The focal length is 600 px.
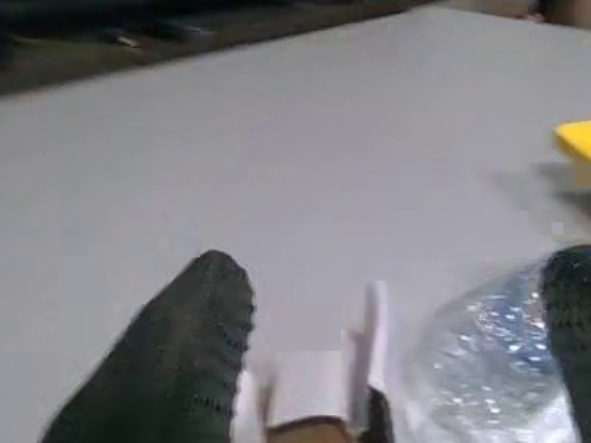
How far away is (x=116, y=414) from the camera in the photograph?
6.6 cm

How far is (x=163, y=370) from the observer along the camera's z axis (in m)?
0.071

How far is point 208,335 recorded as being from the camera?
0.082 metres

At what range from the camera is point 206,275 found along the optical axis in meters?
0.092

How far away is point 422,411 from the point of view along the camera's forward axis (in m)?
0.219

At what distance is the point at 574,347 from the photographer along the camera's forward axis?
8.8 centimetres

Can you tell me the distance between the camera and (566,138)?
0.370 metres

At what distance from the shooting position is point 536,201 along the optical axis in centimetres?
37.6

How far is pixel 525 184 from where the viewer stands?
39.6 cm
